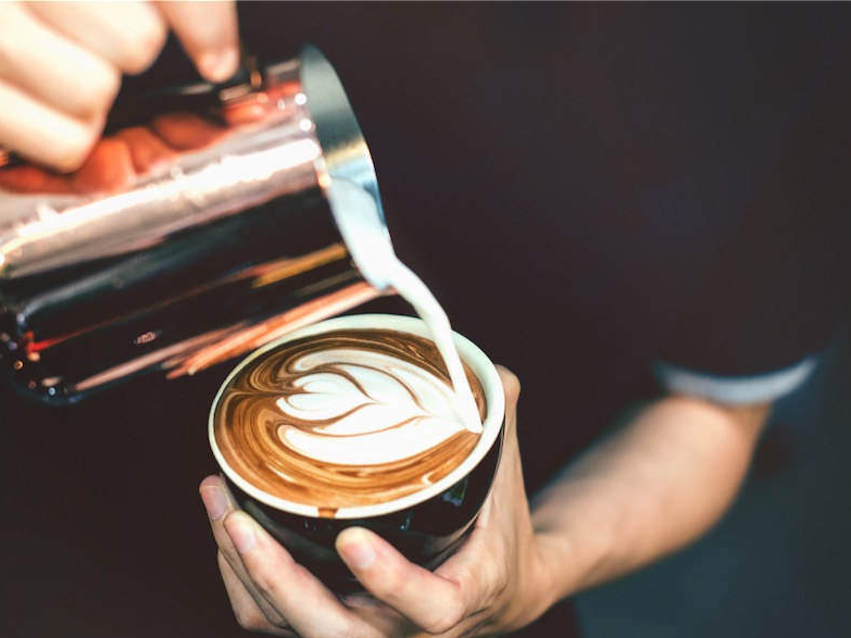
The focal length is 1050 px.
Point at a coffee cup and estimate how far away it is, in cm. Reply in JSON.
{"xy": [358, 440], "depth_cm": 34.4}
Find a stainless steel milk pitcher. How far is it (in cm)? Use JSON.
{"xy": [172, 234], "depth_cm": 27.6}
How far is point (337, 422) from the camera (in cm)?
35.4
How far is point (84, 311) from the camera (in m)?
0.281
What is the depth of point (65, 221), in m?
0.273
